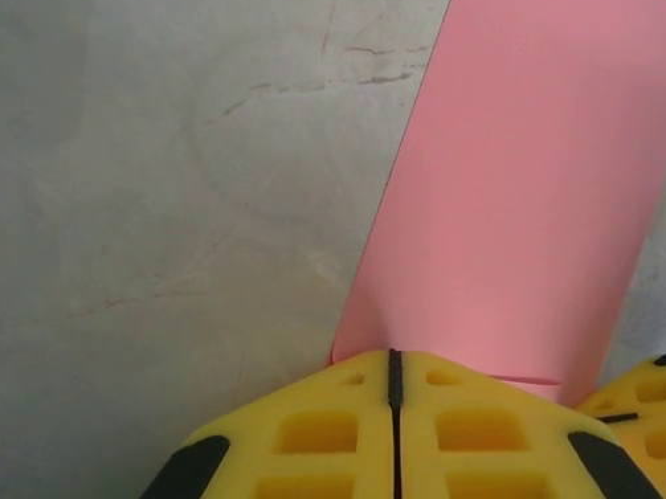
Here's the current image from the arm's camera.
[request] The gripper must shift which way to line up with the pink paper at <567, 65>, left or right?
[reply] right
[request] How far in the gripper's pointing direction does the pink paper lie beyond the fingertips?
[reply] 45 mm
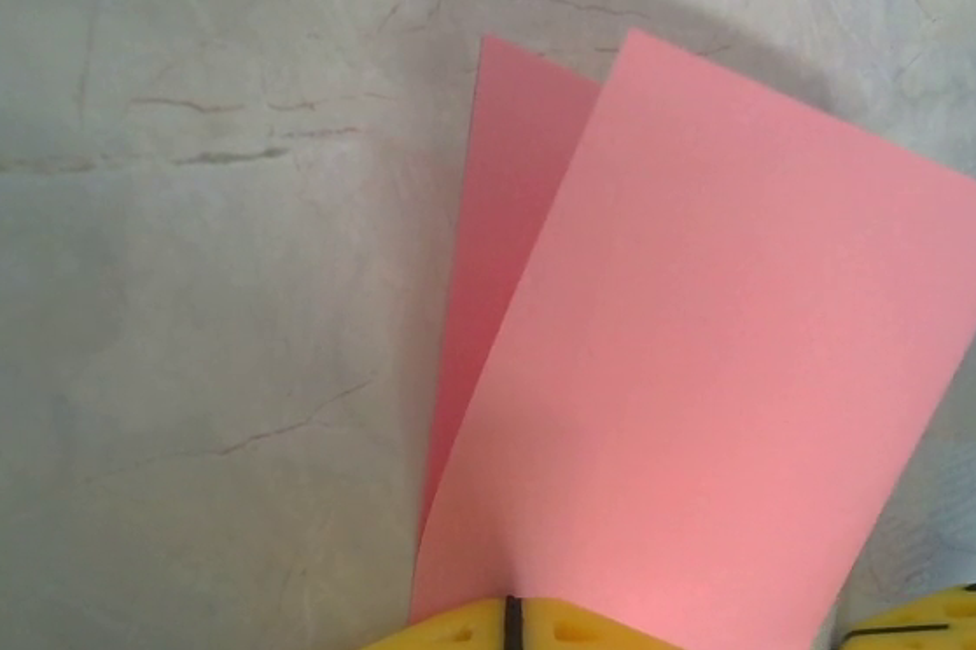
[request] The gripper must shift which way to line up with the pink paper at <754, 294>, left or right?
[reply] right
[request] How far in the gripper's pointing direction does the pink paper at <754, 294> lie beyond the fingertips?
[reply] 37 mm
